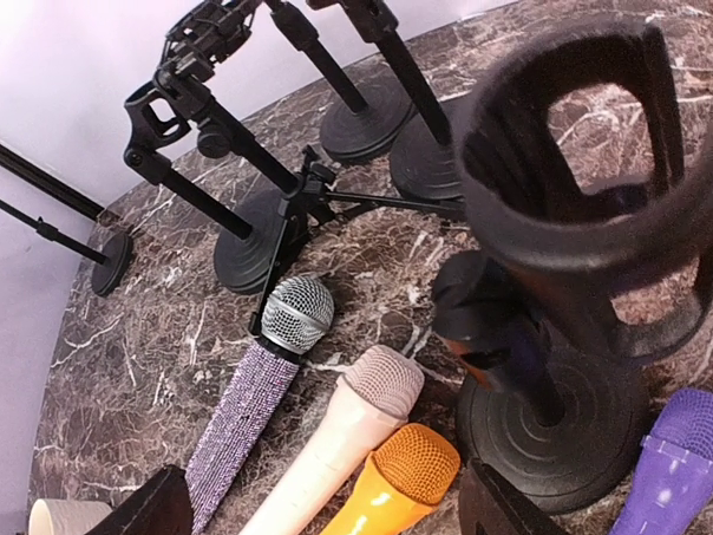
Tool tip moves 5.2 centimeters along its heading. Still short of the microphone seen at 375,395 afterwards? (Y/N)
Answer:
Y
Does the stand seen at 554,416 sit on the left-hand side of the gripper in this picture? (Y/N)
Answer:
N
how far left-right is the microphone seen at 375,395 relative to the hand
(in cm) Roughly is fine.
Answer:
right by 3
What's the forward offset of the stand seen at 554,416 from the fingertips along the tool axis in cm? Roughly is fine. Digits only.
Answer:
6
